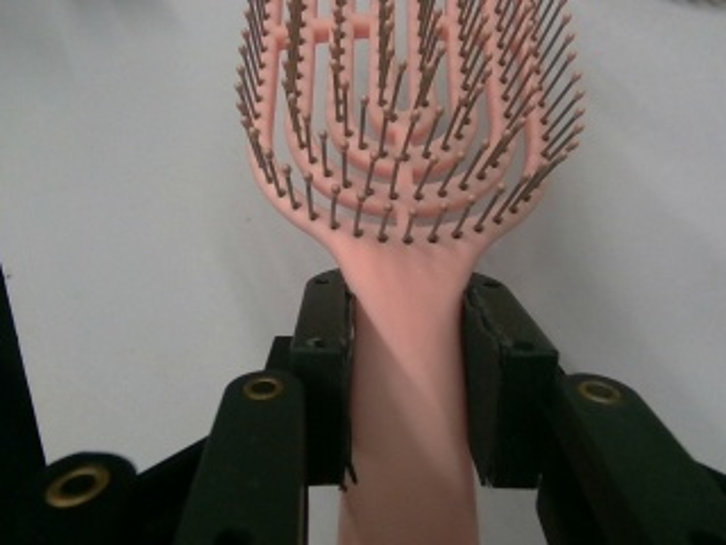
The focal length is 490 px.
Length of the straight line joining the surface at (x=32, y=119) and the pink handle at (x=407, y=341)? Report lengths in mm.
206

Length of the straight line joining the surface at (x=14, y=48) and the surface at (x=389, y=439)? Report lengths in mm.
260

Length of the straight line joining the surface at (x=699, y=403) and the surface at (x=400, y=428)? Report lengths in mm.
96

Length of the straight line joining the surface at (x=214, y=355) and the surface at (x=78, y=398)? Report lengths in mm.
45

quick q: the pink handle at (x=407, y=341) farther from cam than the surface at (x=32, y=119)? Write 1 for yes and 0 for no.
0

